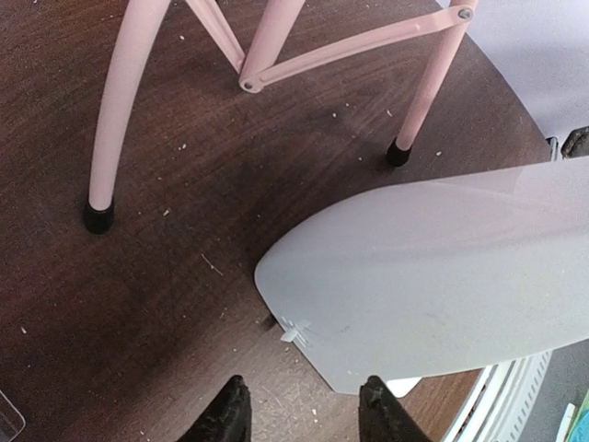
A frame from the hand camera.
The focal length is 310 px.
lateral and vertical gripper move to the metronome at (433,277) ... right by 3.7 cm / up by 3.9 cm
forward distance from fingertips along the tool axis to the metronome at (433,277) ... 0.9 cm
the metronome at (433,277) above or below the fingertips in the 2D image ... above
